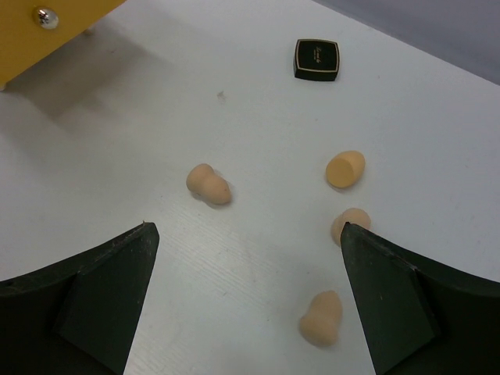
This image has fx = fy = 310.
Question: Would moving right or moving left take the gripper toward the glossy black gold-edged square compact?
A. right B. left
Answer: A.

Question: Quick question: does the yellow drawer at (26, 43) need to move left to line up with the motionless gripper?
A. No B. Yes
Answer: A.

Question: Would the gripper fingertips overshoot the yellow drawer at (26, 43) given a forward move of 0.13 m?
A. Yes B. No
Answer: B.

